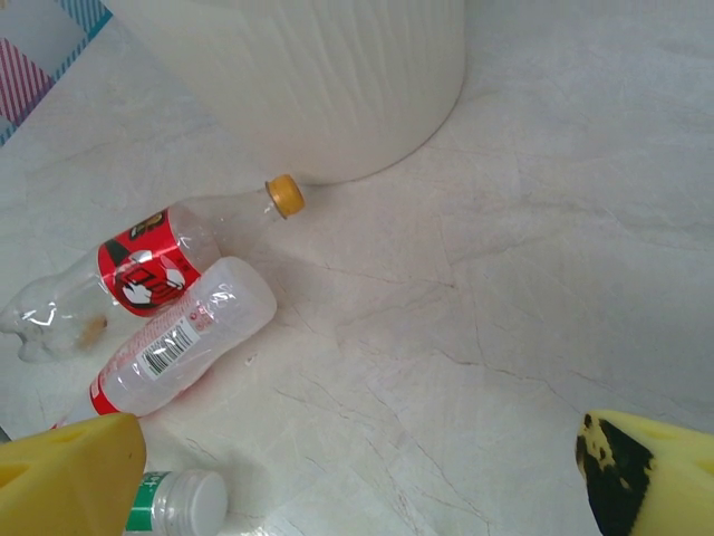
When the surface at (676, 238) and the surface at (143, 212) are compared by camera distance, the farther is the surface at (143, 212).
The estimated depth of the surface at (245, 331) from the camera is 300mm.
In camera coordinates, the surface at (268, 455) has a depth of 297mm.
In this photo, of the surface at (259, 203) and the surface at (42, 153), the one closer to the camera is the surface at (259, 203).
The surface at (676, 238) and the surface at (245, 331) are 283mm apart.
